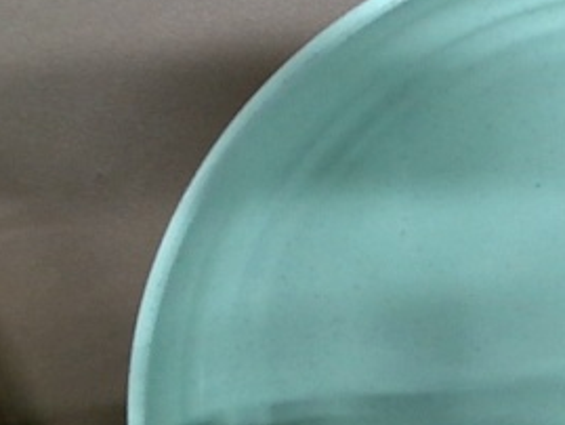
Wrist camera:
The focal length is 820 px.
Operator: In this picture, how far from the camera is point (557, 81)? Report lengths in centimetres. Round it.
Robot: 15 centimetres
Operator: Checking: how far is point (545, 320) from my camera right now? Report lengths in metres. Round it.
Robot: 0.16 metres
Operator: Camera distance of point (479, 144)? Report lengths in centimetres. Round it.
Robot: 15 centimetres
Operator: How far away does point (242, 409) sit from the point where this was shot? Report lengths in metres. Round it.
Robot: 0.17 metres
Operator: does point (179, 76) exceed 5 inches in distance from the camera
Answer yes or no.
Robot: yes
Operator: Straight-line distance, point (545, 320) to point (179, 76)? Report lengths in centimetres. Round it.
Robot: 9 centimetres
